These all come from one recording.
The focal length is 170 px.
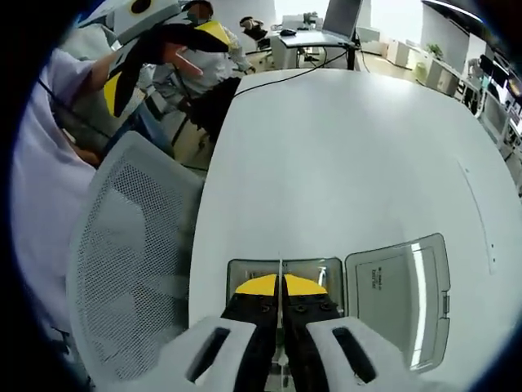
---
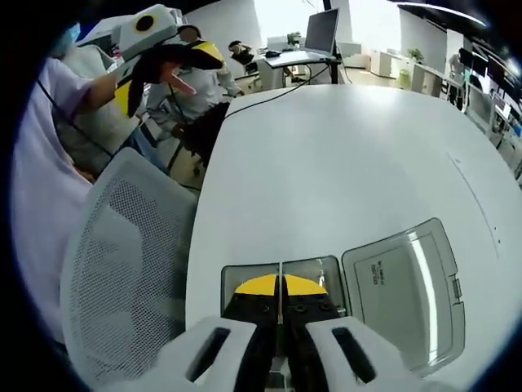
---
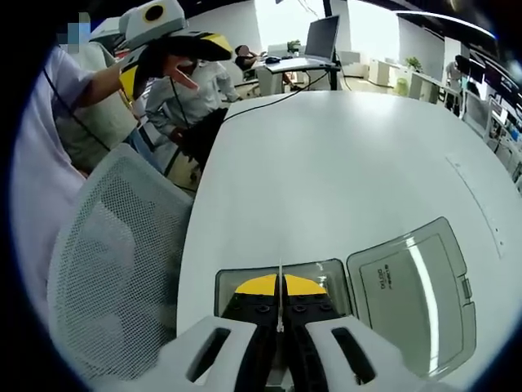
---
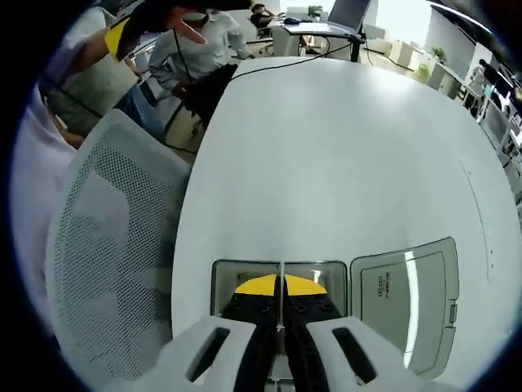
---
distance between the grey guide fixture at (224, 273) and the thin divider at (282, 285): 60 millimeters
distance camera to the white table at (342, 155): 231 millimeters
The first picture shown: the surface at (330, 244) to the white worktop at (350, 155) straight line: 157 millimeters
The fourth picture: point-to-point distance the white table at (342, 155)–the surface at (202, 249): 227 millimeters
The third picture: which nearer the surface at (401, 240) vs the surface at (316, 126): the surface at (401, 240)
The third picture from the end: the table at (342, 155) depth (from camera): 289 millimeters
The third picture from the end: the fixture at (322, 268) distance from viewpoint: 147 millimeters
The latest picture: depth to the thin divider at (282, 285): 100 millimeters
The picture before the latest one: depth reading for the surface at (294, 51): 1866 millimeters
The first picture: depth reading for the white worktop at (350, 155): 266 millimeters
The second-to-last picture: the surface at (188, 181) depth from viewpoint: 1433 millimeters
